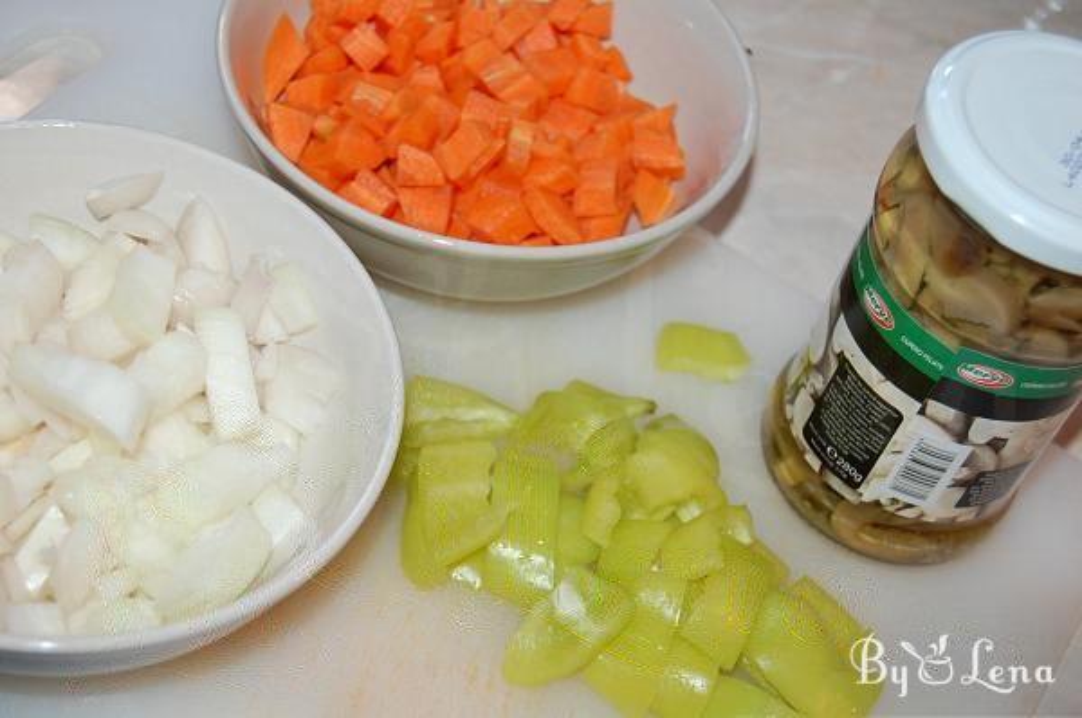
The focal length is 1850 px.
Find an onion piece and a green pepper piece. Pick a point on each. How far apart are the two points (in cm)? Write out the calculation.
Onion piece: at (83, 390), depth ~ 40.7 cm
Green pepper piece: at (523, 527), depth ~ 44.2 cm
Gap in the image plane ~ 10.2 cm
Depth gap = 44.2 - 40.7 = 3.5 cm
Distance = sqrt(gap in the image plane**2 + depth gap**2) = sqrt(10.2**2 + 3.5**2) = 10.8 cm
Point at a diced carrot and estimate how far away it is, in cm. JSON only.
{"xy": [282, 56], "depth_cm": 50.9}
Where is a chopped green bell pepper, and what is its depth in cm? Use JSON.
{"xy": [567, 628], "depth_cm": 43.2}
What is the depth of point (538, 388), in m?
0.490
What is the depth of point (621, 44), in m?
0.549
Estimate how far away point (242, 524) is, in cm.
41.1
